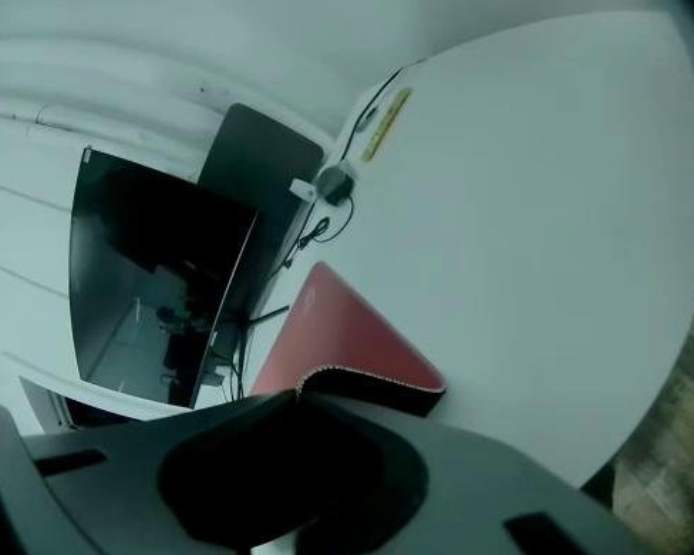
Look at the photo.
[request] How far is the mat from where the picture was taken? Use centimeters. (Use not visible if it's out of view.)
[reply] Approx. 25.7 centimeters.
